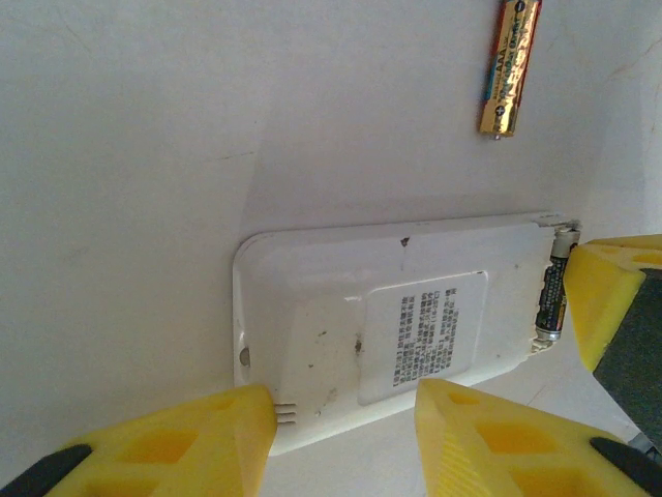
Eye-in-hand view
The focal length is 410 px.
Which is further into the scene, the loose battery at pixel <509, 67> or point <343, 17>?
loose battery at pixel <509, 67>

Range to the white remote control at pixel <362, 312>? Report lengths in inches. Just the number.
3.6

Looking at this photo, what's the depth of point <81, 307>? Report lengths in inches. Just the number.
3.1

Is point <527, 120> nearer the camera than point <349, 29> is? Reply YES or NO.
NO

